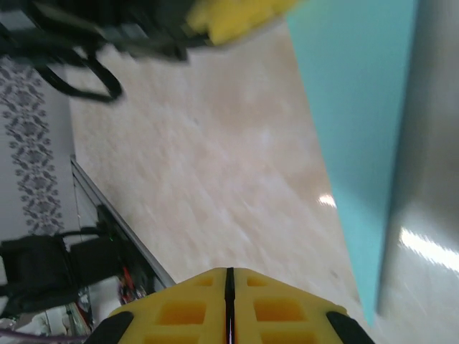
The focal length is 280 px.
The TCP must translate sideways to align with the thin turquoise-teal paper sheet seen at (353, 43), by 1.9 inches to the right.
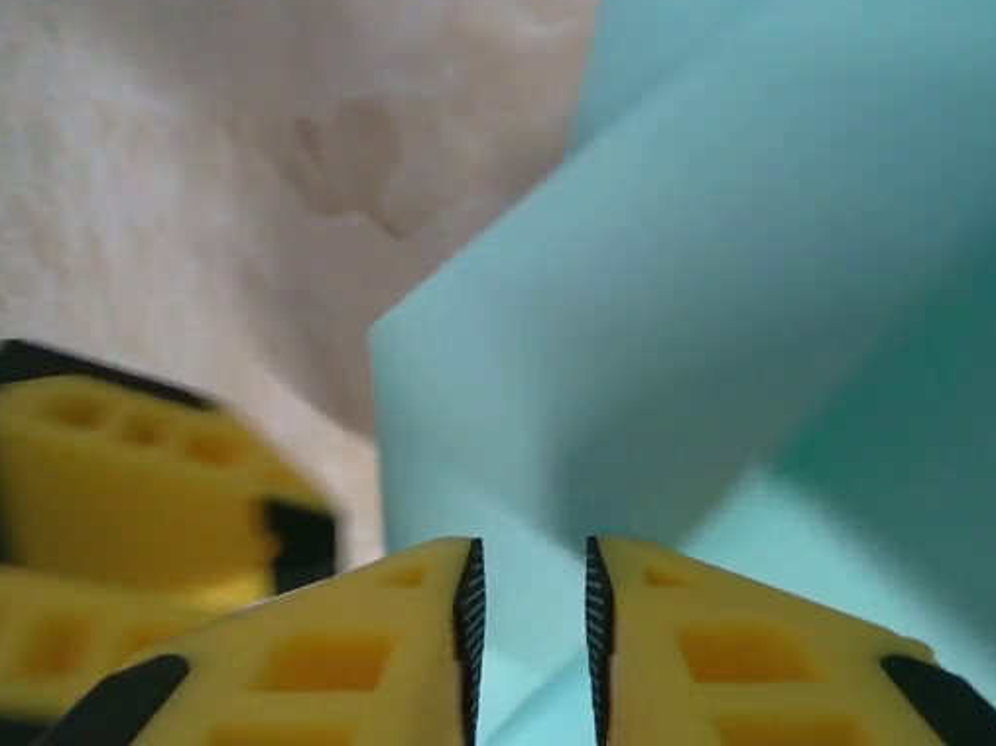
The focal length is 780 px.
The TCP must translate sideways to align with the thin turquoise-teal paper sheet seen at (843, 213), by 1.5 inches to the right.
